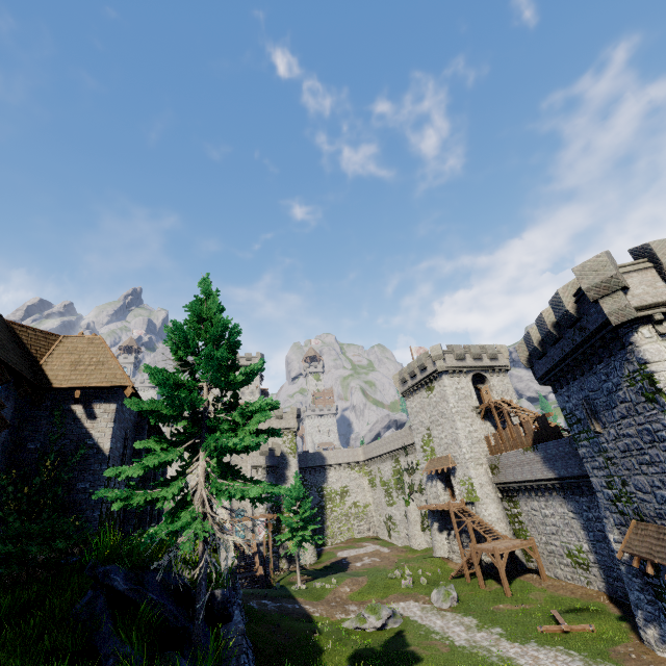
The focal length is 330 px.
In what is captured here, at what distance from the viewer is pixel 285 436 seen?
5700 centimetres

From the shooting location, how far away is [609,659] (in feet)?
53.6

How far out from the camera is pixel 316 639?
20.2 m

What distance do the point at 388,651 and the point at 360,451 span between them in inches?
1902

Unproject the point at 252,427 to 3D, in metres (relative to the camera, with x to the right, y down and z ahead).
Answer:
(-2.21, 2.58, 9.11)

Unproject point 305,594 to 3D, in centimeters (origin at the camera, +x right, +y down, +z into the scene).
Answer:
(-264, 2504, 3186)

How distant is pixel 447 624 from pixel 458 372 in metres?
24.1

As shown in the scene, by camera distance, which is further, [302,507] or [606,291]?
[302,507]

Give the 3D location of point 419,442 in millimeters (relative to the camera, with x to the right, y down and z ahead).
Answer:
(11440, 14455, 43844)

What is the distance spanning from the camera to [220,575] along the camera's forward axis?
10547mm

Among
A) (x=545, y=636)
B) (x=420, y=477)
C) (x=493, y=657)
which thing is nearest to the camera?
(x=493, y=657)

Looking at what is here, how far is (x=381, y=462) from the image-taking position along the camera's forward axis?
60094mm

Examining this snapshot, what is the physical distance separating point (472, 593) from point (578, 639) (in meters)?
10.3

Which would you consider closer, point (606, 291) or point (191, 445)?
point (191, 445)

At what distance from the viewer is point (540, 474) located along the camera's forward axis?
27.6 metres

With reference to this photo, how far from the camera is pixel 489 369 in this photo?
4162cm

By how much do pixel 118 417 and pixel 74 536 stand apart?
5610 mm

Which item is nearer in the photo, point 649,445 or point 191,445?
point 191,445

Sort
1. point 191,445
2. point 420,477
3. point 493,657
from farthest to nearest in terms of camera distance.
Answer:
point 420,477 → point 493,657 → point 191,445

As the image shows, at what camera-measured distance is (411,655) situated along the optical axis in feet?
62.6

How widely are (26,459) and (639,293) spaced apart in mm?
24909

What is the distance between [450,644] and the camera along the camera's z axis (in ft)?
65.9

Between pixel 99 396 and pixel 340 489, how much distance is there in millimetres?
58235
